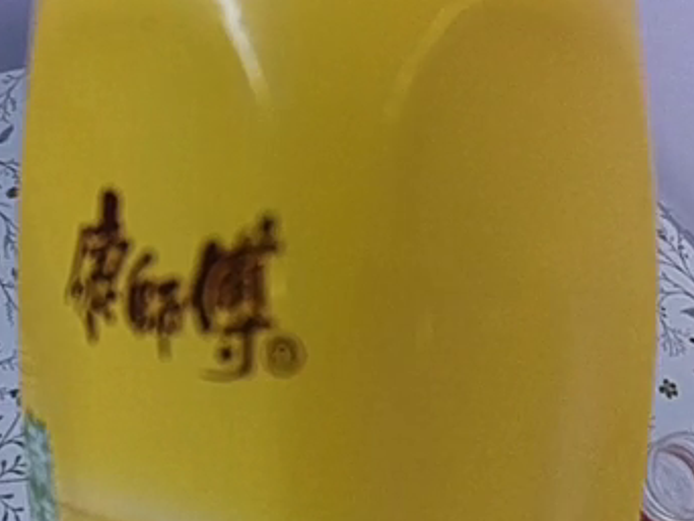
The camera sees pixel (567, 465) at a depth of 5.0 centimetres.
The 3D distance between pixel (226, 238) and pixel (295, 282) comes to 0.5 centimetres.
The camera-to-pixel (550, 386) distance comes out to 4.9 centimetres.
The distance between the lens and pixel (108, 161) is 4.8 centimetres.
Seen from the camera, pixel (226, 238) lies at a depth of 4.5 centimetres.
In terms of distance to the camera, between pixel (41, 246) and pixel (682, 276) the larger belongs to pixel (682, 276).
